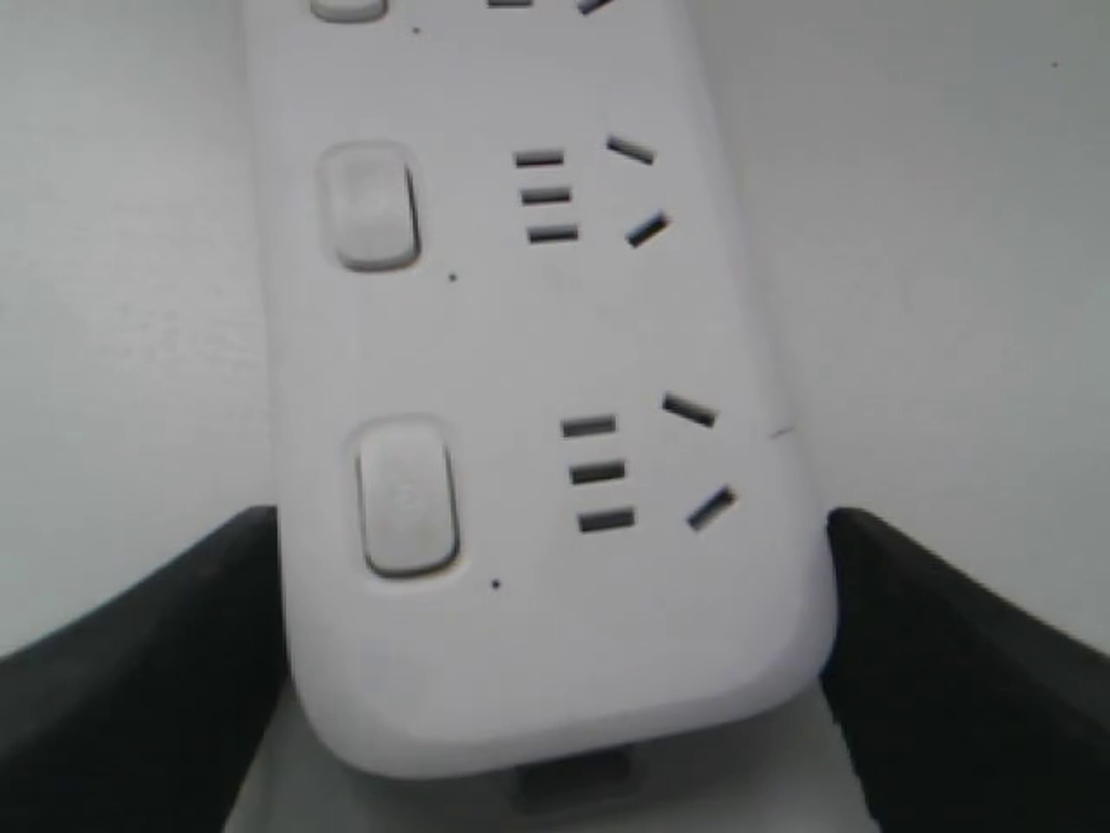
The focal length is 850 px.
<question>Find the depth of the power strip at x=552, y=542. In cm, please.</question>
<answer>10.3 cm</answer>
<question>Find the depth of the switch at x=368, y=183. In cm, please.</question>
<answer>11.5 cm</answer>
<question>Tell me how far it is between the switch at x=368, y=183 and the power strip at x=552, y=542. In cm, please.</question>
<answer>5.4 cm</answer>
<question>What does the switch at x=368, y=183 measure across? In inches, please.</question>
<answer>0.4 in</answer>
